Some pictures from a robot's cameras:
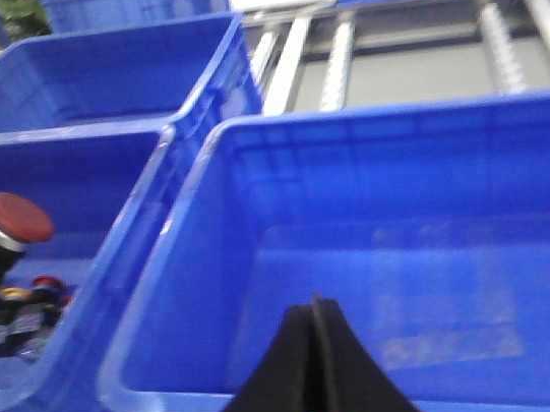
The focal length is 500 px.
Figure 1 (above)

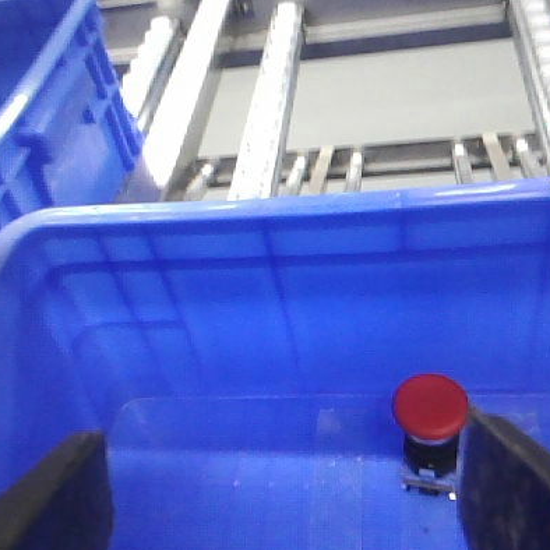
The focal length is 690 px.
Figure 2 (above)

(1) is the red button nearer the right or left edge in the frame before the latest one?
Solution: Left.
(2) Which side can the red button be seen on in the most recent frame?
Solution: Right.
